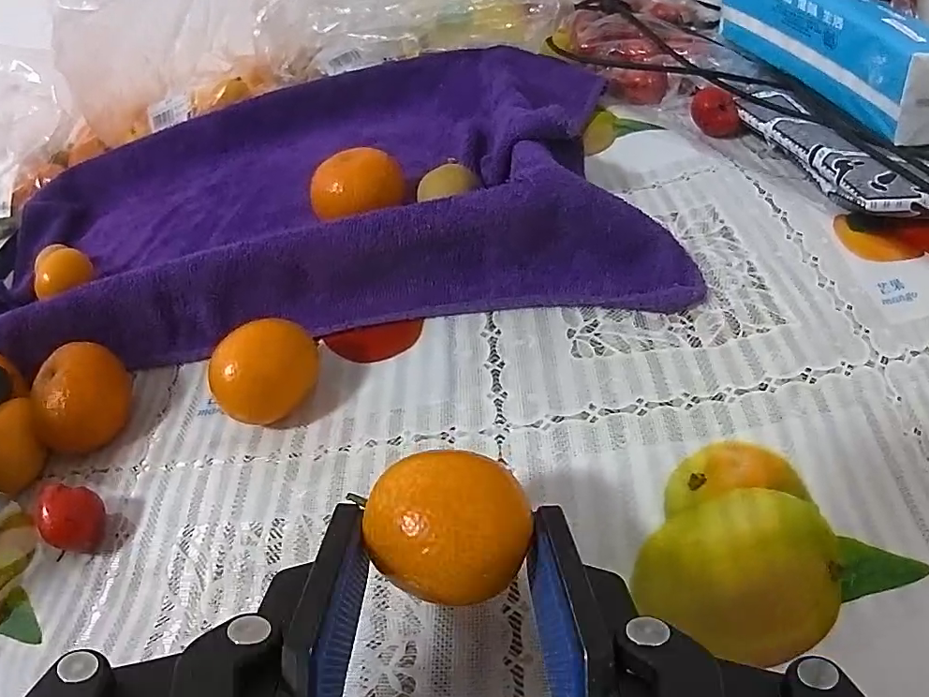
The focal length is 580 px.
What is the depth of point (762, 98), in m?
0.254
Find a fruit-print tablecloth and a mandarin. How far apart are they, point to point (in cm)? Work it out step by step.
Fruit-print tablecloth: at (766, 346), depth: about 16.1 cm
Mandarin: at (446, 524), depth: about 10.3 cm
Gap in the image plane: about 10.6 cm
Depth gap = 16.1 - 10.3 = 5.8 cm
Straight-line distance = sqrt(gap in the image plane^2 + depth gap^2) = sqrt(10.6^2 + 5.8^2) = 12.1 cm
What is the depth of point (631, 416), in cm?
15.5
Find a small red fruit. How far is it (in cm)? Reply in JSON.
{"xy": [70, 515], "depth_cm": 14.7}
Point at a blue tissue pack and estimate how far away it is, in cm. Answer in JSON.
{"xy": [849, 48], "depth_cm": 20.5}
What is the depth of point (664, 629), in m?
0.076
